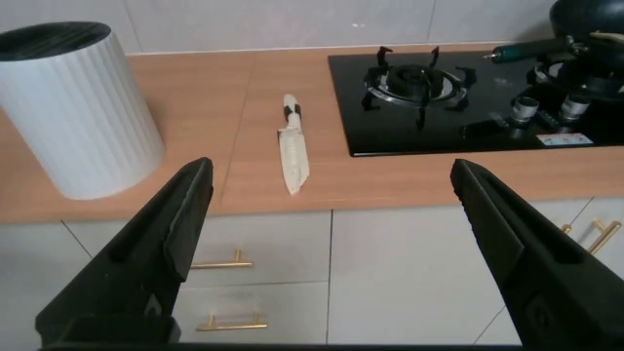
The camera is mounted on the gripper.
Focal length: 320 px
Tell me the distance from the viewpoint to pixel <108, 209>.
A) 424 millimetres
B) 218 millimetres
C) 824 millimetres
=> A
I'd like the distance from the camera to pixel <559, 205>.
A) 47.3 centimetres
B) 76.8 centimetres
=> A
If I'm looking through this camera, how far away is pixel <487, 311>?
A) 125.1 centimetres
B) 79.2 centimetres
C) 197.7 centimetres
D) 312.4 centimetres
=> B
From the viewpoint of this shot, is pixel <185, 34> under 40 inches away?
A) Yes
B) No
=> A
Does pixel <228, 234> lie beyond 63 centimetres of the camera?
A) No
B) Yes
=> A
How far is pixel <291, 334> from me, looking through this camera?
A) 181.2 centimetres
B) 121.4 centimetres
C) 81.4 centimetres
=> C
